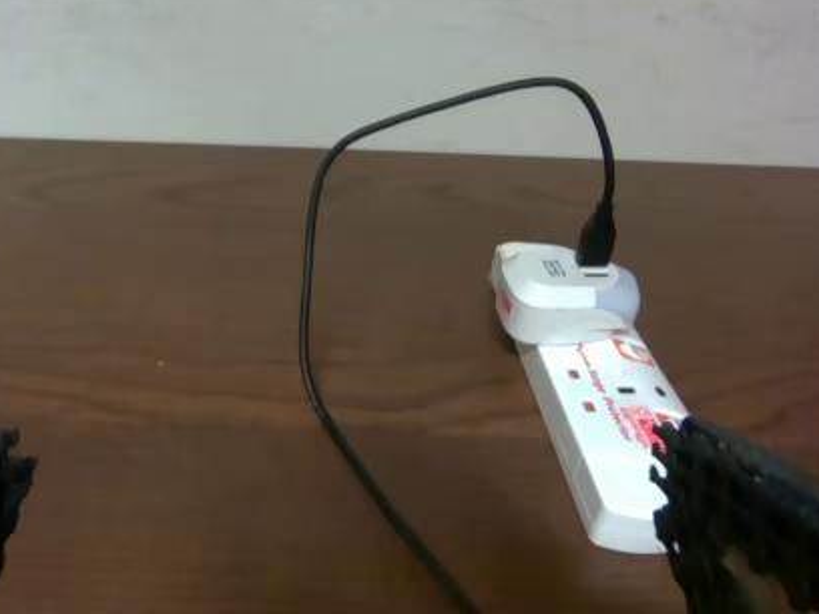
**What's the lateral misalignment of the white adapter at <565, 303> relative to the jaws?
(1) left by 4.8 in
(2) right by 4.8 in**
2

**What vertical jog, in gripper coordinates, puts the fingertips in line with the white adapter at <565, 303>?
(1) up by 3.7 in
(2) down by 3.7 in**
2

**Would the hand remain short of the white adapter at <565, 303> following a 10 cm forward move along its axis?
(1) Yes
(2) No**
1

